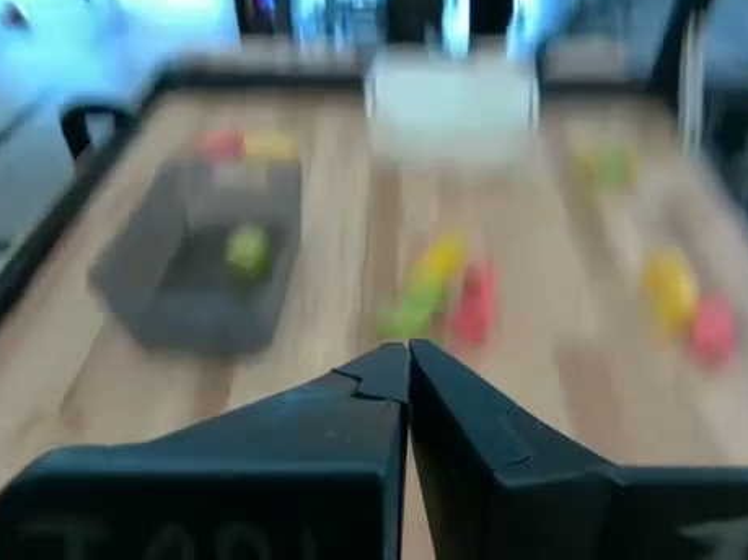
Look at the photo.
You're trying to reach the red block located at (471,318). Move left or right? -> right
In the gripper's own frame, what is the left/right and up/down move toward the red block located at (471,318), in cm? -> right by 8.5, then down by 13.0
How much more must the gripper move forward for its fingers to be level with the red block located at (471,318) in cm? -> 30.1
